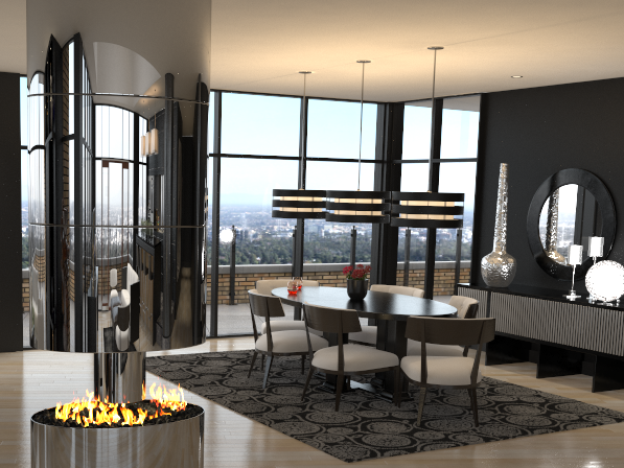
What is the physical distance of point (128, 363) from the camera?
14.5ft

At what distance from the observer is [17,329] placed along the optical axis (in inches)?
354

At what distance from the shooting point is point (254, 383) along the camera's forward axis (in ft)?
25.6

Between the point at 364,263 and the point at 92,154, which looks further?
the point at 364,263

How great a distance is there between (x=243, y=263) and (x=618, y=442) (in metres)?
5.07

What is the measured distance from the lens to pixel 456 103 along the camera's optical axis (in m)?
10.5

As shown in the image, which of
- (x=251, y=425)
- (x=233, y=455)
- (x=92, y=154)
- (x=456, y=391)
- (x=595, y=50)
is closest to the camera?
(x=92, y=154)

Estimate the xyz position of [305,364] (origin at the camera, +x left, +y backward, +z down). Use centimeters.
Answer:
(6, -881, 125)

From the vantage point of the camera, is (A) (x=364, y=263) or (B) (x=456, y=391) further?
(A) (x=364, y=263)

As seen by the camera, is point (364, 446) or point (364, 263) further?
point (364, 263)

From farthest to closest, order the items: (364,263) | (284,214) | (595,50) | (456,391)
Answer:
(364,263)
(284,214)
(456,391)
(595,50)

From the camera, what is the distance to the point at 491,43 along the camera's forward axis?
6849 millimetres

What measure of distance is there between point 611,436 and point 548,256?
2.95 metres

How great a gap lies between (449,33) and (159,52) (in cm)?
278

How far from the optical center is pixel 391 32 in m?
6.45

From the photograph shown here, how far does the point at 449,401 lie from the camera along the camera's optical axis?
7411mm

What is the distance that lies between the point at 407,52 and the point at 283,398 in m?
2.86

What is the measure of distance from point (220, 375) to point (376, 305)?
5.42ft

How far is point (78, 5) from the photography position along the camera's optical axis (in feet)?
13.6

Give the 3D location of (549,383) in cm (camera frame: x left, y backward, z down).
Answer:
(-212, -838, 135)

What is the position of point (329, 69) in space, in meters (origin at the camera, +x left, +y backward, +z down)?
(-0.15, -8.38, -1.45)

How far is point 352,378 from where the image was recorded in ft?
26.9

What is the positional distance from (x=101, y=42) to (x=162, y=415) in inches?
72.0
